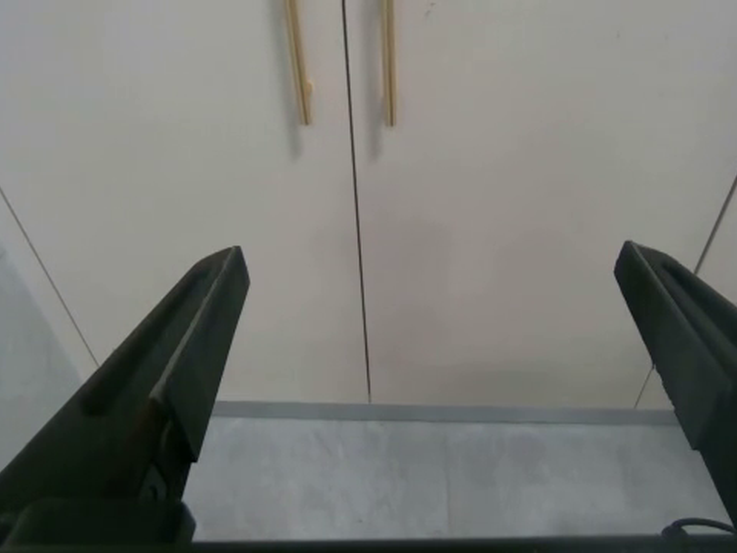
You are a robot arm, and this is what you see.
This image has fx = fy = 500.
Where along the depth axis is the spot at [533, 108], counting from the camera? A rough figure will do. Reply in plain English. Roughly 18 inches from the viewpoint.
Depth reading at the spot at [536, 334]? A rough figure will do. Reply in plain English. 25 inches from the camera.
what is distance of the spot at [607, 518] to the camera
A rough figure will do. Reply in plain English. Approximately 28 inches.
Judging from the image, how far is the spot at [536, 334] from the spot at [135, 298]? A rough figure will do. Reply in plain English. 20 inches or so.
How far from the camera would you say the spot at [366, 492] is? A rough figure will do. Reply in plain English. Roughly 30 inches from the viewpoint.
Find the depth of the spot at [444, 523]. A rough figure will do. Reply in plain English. The spot at [444, 523] sits about 28 inches away.
